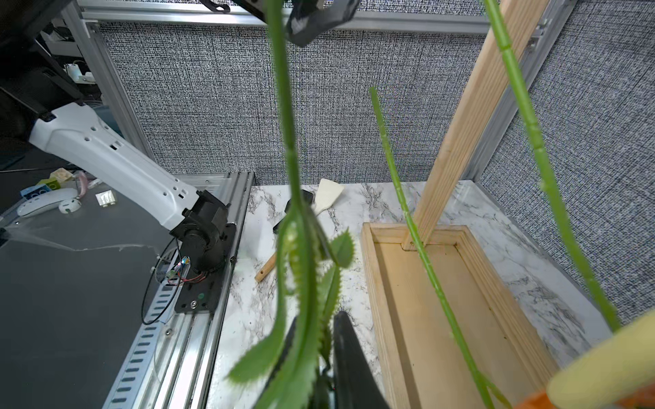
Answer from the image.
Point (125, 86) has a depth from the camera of 57.1 cm.
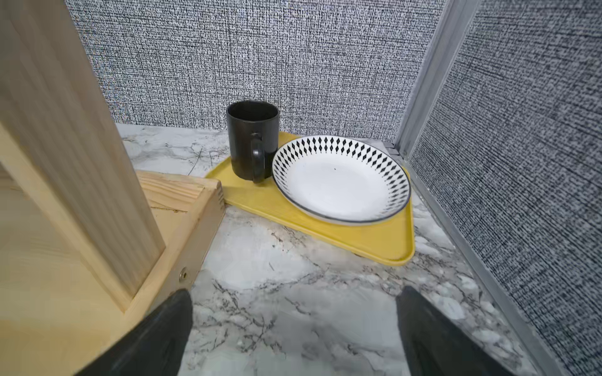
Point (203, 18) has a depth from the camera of 37.6 cm.
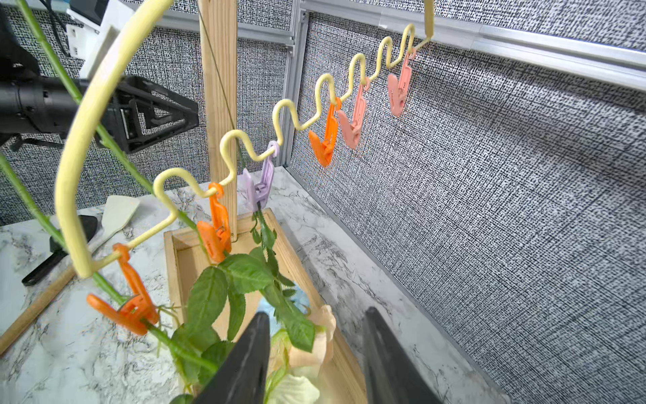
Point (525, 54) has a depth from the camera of 29.1 cm.
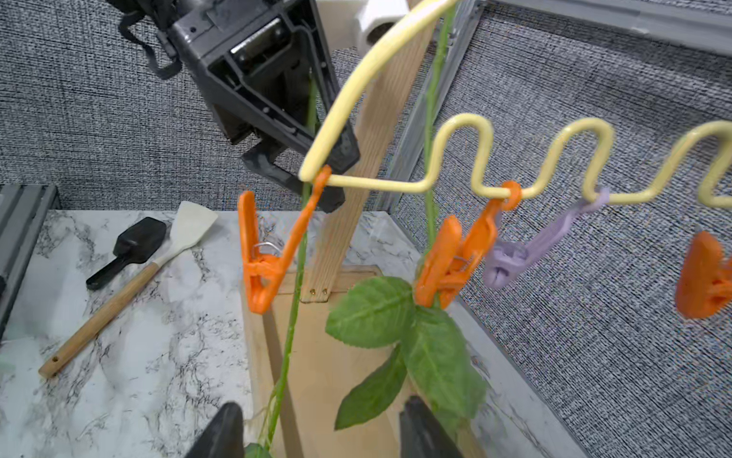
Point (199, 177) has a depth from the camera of 63.6 cm.
